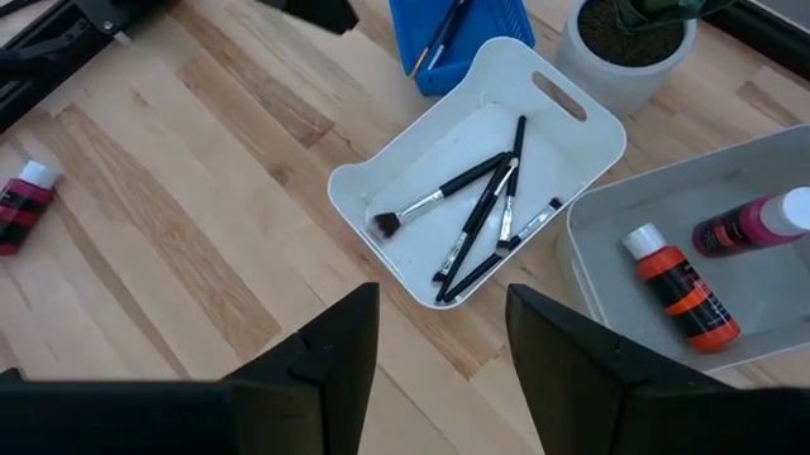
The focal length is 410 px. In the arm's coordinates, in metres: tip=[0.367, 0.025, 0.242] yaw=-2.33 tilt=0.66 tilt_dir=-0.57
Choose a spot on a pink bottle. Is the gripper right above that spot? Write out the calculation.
Pink bottle: pixel (747, 228)
Where the gripper would land: (463, 334)
Offset right in the picture ≈ 0.196 m
Offset up in the picture ≈ 0.066 m
Picture right, in the arm's axes = (cos(yaw), sin(yaw)) = (cos(-2.33), sin(-2.33)) = (-0.688, -0.725)
Picture up, in the arm's axes = (-sin(yaw), cos(yaw)) = (0.725, -0.688)
Move = offset right × picture right + offset up × picture up = 0.196 × (-0.688, -0.725) + 0.066 × (0.725, -0.688) = (-0.087, -0.188) m
Target = tip + move = (0.367, 0.025) + (-0.087, -0.188) = (0.280, -0.163) m
Distance to move = √((-0.087)² + (-0.188)²) = 0.207 m
Lined up (within 0.02 m)? 0.207 ≥ 0.02, so no
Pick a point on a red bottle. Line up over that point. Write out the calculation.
Red bottle: pixel (677, 288)
Where the gripper would land: (463, 334)
Offset right in the picture ≈ 0.162 m
Offset up in the picture ≈ 0.031 m
Picture right, in the arm's axes = (cos(yaw), sin(yaw)) = (cos(-2.33), sin(-2.33)) = (-0.688, -0.725)
Picture up, in the arm's axes = (-sin(yaw), cos(yaw)) = (0.725, -0.688)
Move = offset right × picture right + offset up × picture up = 0.162 × (-0.688, -0.725) + 0.031 × (0.725, -0.688) = (-0.089, -0.139) m
Target = tip + move = (0.367, 0.025) + (-0.089, -0.139) = (0.278, -0.114) m
Distance to move = √((-0.089)² + (-0.139)²) = 0.165 m
Lined up to begin with (within 0.02 m)? 0.165 ≥ 0.02, so no
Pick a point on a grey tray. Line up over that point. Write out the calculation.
Grey tray: pixel (785, 297)
Where the gripper would land: (463, 334)
Offset right in the picture ≈ 0.255 m
Offset up in the picture ≈ 0.027 m
Picture right, in the arm's axes = (cos(yaw), sin(yaw)) = (cos(-2.33), sin(-2.33)) = (-0.688, -0.725)
Picture up, in the arm's axes = (-sin(yaw), cos(yaw)) = (0.725, -0.688)
Move = offset right × picture right + offset up × picture up = 0.255 × (-0.688, -0.725) + 0.027 × (0.725, -0.688) = (-0.156, -0.203) m
Target = tip + move = (0.367, 0.025) + (-0.156, -0.203) = (0.211, -0.178) m
Distance to move = √((-0.156)² + (-0.203)²) = 0.256 m
Lined up to begin with (within 0.02 m)? 0.256 ≥ 0.02, so no
